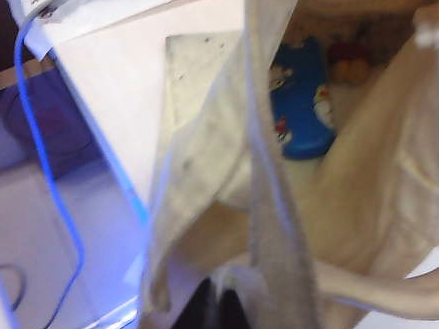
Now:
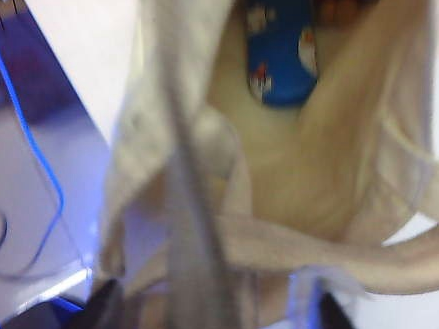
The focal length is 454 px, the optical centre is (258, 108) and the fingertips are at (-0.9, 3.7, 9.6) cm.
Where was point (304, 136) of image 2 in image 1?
[325, 186]
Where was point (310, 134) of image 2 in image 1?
[331, 183]
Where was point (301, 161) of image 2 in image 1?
[323, 209]
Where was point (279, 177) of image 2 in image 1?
[304, 224]
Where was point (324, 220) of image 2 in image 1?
[348, 263]
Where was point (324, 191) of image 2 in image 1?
[346, 237]
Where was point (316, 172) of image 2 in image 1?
[336, 220]
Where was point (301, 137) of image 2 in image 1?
[322, 187]
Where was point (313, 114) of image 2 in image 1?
[332, 164]
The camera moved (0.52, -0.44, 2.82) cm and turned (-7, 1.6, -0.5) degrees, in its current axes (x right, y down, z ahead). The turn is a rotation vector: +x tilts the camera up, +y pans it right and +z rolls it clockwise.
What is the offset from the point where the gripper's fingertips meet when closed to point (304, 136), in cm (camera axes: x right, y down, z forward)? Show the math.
In image 1: (325, 186)
Lens distortion: small
Without the rotation = (325, 186) rotated by (7, -1.6, 0.5) degrees = (311, 130)
Shift in x = 311 − 304 = 7 px, too small to triangulate
Depth by eye ≈ 35.4 cm
Right of the camera = (x − centre x) × depth / focal length = (304 − 258) × 35.4 / 454 = 3.6 cm
Down from the camera = (y − centre y) × depth / focal length = (136 − 108) × 35.4 / 454 = 2.2 cm
From the fingertips = (right, down, depth) − fingertips = (3.6, 2.2, 35.4) − (-0.9, 3.7, 9.6) = (4.5, -1.5, 25.8) cm
Between the fingers? no
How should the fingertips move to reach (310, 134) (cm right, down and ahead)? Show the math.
In image 1: (331, 183)
Lens distortion: small
Without the rotation = (331, 183) rotated by (7, -1.6, 0.5) degrees = (317, 127)
Shift in x = 317 − 310 = 7 px, too small to triangulate
Depth by eye ≈ 34.8 cm
Right of the camera = (x − centre x) × depth / focal length = (310 − 258) × 34.8 / 454 = 4.0 cm
Down from the camera = (y − centre y) × depth / focal length = (134 − 108) × 34.8 / 454 = 2.0 cm
From the fingertips = (right, down, depth) − fingertips = (4.0, 2.0, 34.8) − (-0.9, 3.7, 9.6) = (4.9, -1.7, 25.2) cm
Between the fingers? no
